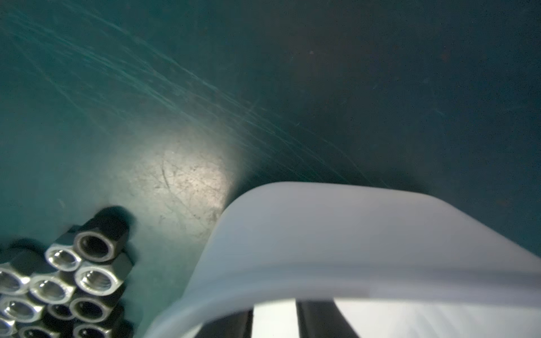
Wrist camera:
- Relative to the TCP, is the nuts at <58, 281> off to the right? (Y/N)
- N
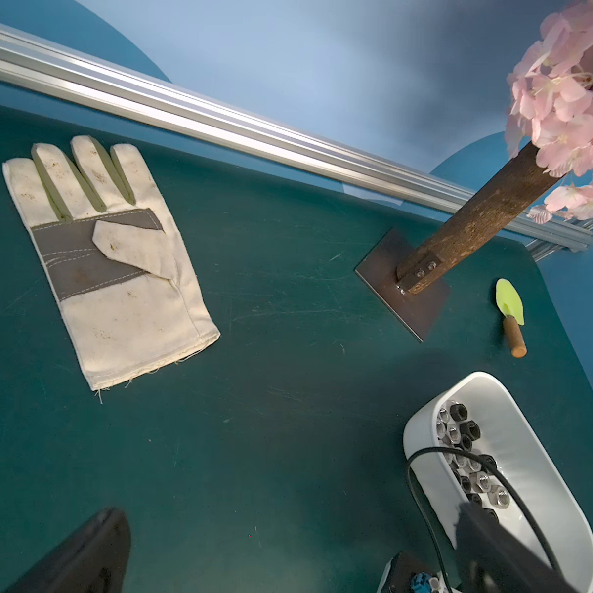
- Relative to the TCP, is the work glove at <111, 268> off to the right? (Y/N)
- N
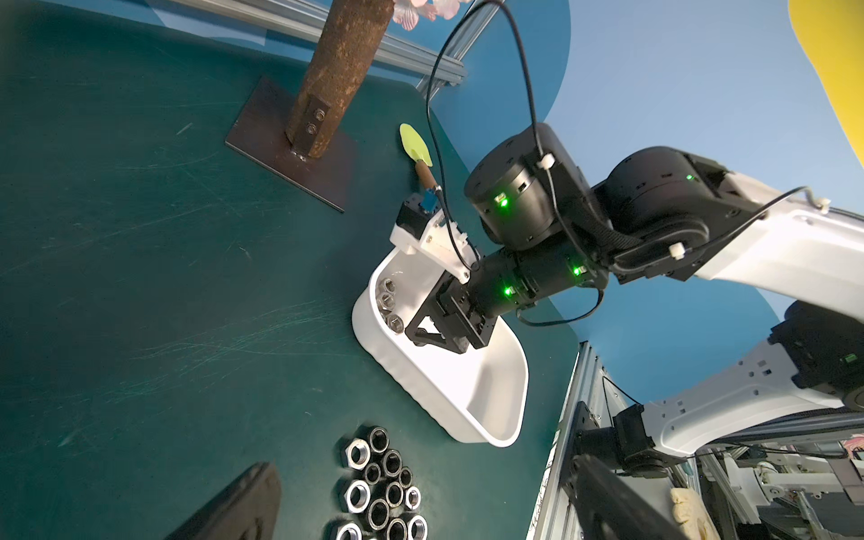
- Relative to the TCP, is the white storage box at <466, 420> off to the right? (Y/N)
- Y
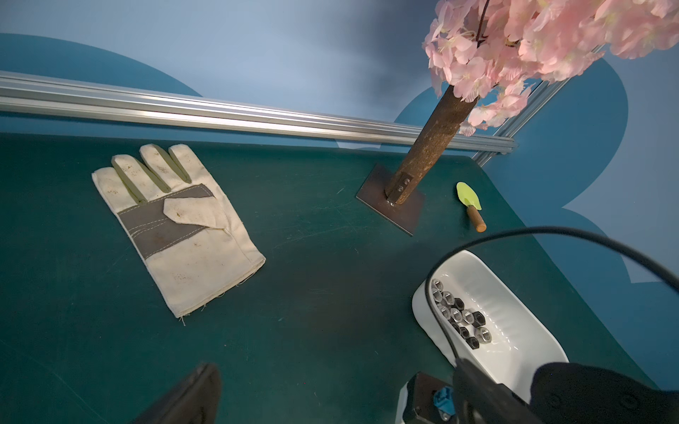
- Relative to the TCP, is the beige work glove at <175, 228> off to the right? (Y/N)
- N
